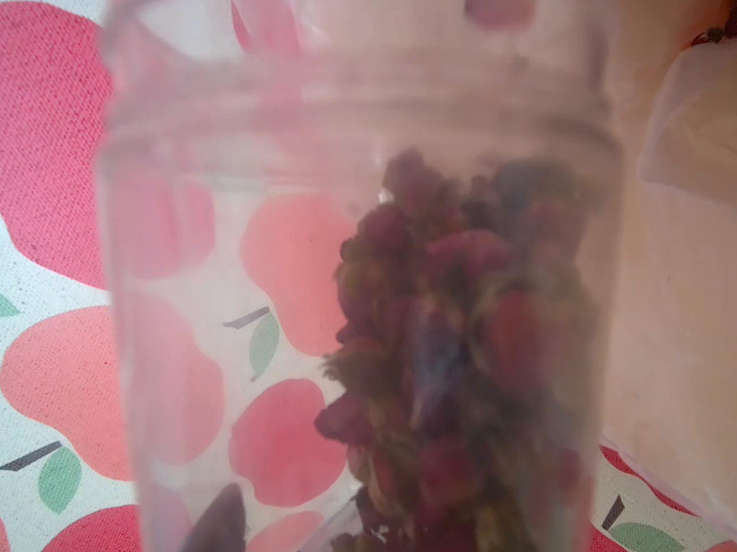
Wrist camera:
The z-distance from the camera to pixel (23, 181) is 25.8cm.
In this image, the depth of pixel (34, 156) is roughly 25.7cm.
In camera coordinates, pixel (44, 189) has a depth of 26.5cm.
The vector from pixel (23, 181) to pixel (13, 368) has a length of 13.9cm.
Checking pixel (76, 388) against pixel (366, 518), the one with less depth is pixel (366, 518).
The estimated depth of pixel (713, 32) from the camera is 22.0cm.
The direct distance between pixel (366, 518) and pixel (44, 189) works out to 31.3cm.
